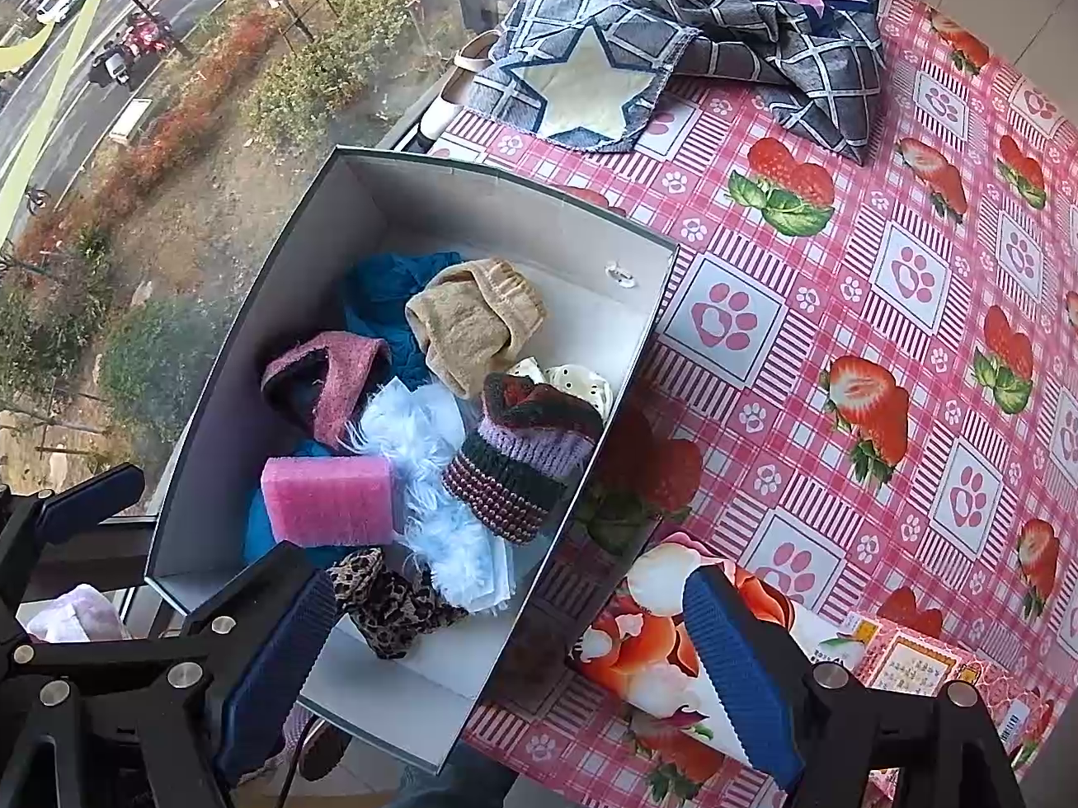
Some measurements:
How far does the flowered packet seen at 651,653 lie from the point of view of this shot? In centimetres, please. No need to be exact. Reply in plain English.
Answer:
From where the picture was taken, the flowered packet seen at 651,653 is about 23 centimetres away.
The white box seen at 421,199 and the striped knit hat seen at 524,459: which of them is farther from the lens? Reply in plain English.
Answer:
Of the pair the white box seen at 421,199 and the striped knit hat seen at 524,459, the one farther out is the white box.
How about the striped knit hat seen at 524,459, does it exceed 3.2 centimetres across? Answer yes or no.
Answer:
yes
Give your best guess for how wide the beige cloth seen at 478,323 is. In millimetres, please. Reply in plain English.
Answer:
The width of the beige cloth seen at 478,323 is 72 millimetres.
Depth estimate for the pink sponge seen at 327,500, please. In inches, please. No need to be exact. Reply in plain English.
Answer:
Relative to the camera, the pink sponge seen at 327,500 sits at a depth of 10 inches.
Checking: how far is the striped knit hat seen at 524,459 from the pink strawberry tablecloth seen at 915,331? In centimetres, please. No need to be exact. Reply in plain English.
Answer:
A straight line from the striped knit hat seen at 524,459 to the pink strawberry tablecloth seen at 915,331 would be 30 centimetres long.
